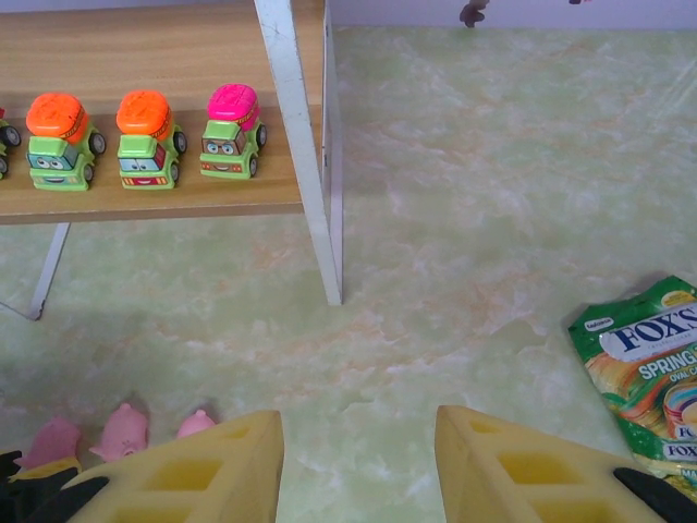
Input: If depth keying removed only the more distant of the pink pig at x=124, y=436 and the white shelf leg at x=301, y=142, would the white shelf leg at x=301, y=142 disappear from the picture?
Output: no
Input: Suppose the image is cut down the middle and the two halves trade places. Would the pink-topped toy at x=190, y=424 then sit in the left-hand half?
Output: no
Input: Sorting the pink pig at x=124, y=436 and the white shelf leg at x=301, y=142 by pixel x in descending order, which comes first, the white shelf leg at x=301, y=142 or the pink pig at x=124, y=436?
Output: the white shelf leg
Input: From the viewpoint of someone standing in front of the camera but facing toward the lens, on which side, right or left, does the white shelf leg at x=301, y=142 sit relative to the pink pig at x=124, y=436?
Output: left
Input: To get the white shelf leg at x=301, y=142 sharp after focusing on the pink-topped toy at x=190, y=424, would the focus have to move closer in?
Output: yes
Input: Would tapping the pink-topped toy at x=190, y=424 from the right move it closer to the middle of the image?
Output: no
